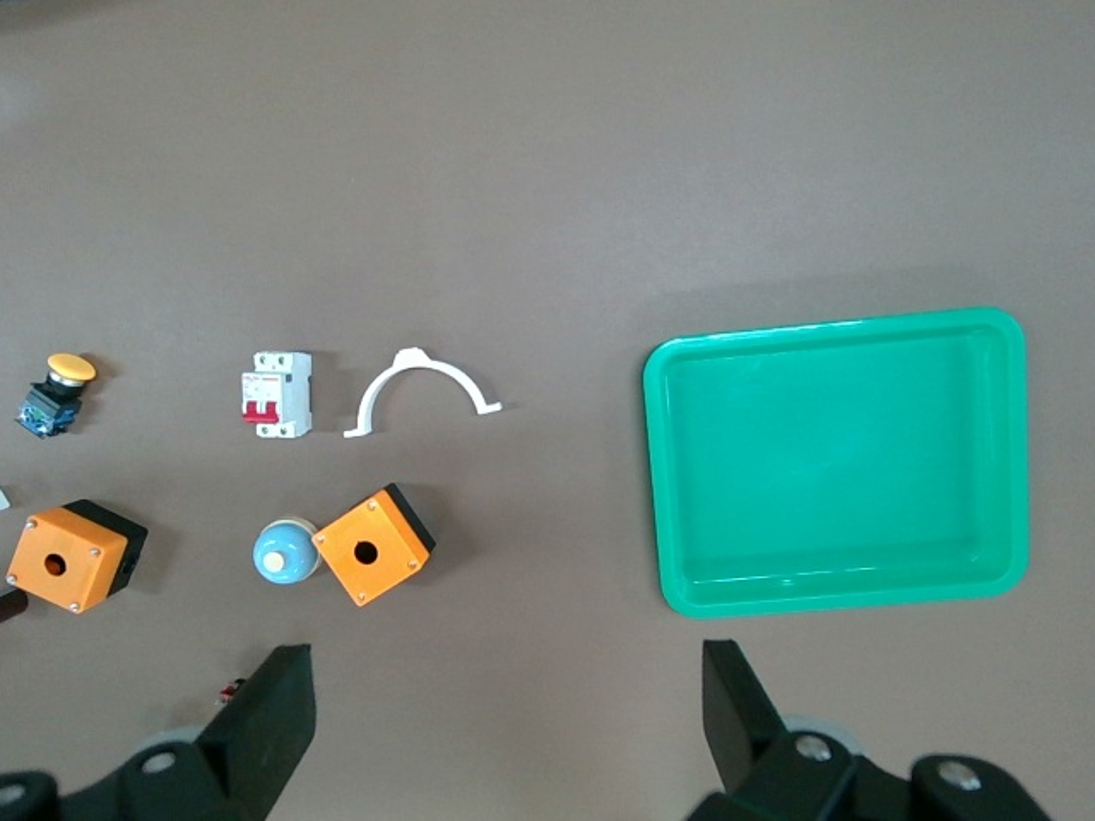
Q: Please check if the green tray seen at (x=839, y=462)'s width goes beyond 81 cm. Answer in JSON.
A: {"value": false}
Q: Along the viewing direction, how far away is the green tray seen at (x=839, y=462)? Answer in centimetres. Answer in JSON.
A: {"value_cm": 62.0}
